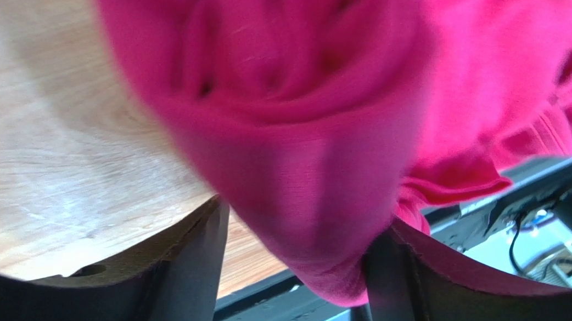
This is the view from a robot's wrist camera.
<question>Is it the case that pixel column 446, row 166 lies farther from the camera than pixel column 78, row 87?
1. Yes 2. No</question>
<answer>1</answer>
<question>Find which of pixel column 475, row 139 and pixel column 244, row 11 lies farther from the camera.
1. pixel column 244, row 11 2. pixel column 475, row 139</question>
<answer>2</answer>
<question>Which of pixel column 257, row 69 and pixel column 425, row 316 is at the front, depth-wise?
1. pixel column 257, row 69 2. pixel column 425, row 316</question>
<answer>2</answer>
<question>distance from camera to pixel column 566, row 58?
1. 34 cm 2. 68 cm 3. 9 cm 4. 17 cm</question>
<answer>4</answer>
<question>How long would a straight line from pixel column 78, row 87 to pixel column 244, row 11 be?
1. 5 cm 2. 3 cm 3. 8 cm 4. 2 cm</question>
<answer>1</answer>
